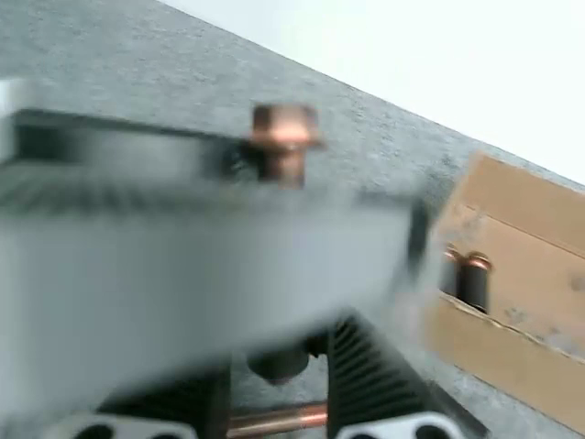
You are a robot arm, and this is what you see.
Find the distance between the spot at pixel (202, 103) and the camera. 39.8 centimeters
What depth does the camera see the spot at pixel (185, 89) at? 41.4 centimeters
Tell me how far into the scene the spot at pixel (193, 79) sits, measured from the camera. 43.4 centimeters
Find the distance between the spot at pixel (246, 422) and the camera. 18.0 centimeters
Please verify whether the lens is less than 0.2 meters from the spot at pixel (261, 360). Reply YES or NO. YES
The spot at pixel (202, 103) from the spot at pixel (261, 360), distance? 33.4 centimeters
